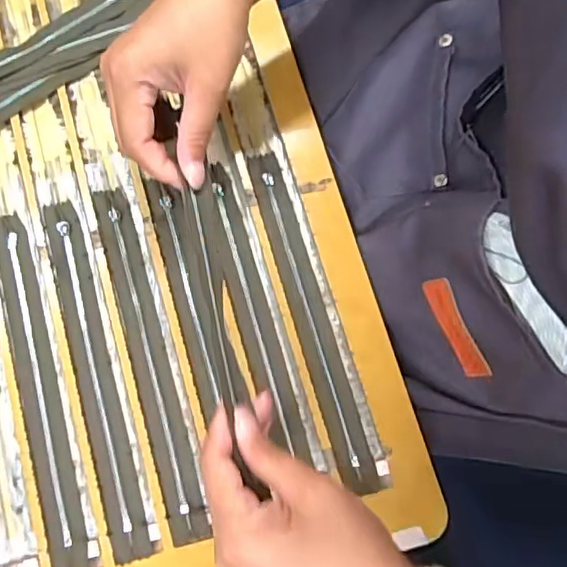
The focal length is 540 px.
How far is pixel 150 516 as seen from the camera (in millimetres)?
364

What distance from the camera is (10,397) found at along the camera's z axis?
0.360 meters

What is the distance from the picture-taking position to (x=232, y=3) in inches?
11.72

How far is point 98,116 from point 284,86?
152 mm

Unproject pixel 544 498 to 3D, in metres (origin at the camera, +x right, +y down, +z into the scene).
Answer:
(0.169, 0.144, 0.406)

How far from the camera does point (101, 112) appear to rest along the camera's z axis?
0.414 meters

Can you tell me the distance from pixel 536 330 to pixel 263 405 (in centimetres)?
16.4

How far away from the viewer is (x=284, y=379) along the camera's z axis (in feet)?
1.349

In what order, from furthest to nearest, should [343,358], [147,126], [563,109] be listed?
[343,358] → [147,126] → [563,109]

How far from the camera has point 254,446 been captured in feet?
0.978

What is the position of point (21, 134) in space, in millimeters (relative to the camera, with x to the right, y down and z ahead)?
(-208, -118, 396)

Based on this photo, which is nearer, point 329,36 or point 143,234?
point 143,234

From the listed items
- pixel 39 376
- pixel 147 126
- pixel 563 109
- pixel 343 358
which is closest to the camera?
pixel 563 109

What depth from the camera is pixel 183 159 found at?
1.048ft

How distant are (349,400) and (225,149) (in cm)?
21.2

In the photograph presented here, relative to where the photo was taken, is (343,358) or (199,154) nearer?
(199,154)

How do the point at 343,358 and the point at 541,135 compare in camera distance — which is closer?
the point at 541,135

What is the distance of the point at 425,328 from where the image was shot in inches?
16.15

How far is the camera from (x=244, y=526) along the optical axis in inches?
10.43

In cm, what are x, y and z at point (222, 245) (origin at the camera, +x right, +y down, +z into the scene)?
(-5.0, -2.9, 41.4)

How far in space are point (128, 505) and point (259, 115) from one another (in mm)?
312

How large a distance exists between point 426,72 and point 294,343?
0.707 ft

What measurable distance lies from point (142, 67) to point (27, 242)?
175 millimetres
